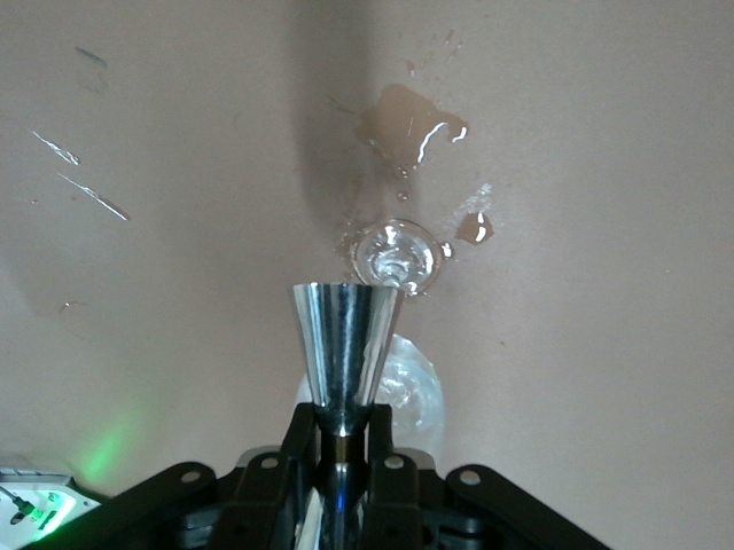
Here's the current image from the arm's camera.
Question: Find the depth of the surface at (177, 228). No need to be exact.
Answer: 357 mm

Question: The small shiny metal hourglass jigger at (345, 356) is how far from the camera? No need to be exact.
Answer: 139 mm

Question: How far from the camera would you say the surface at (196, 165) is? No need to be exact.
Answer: 320 mm

